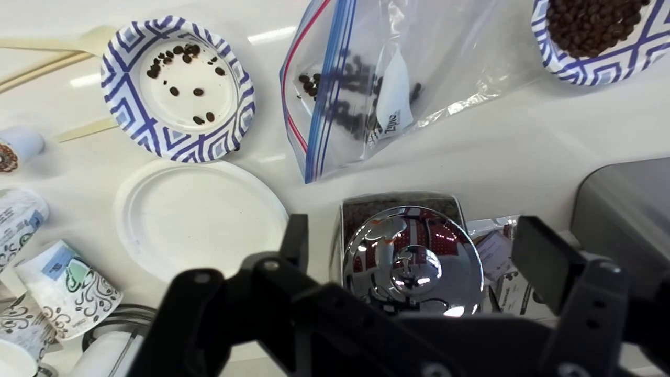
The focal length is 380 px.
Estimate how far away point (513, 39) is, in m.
0.39
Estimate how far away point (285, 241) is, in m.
0.13
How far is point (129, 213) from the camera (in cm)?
48.7
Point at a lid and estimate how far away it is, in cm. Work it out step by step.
Location: (412, 265)
Opposite edges: (344, 257), (480, 263)
Apparent size = sqrt((480 - 344)^2 + (263 - 257)^2) = 136 px
Real size ≈ 12.6 cm
Depth = focal length * real size / apparent size = 380 * 12.6 / 136 = 35.2 cm
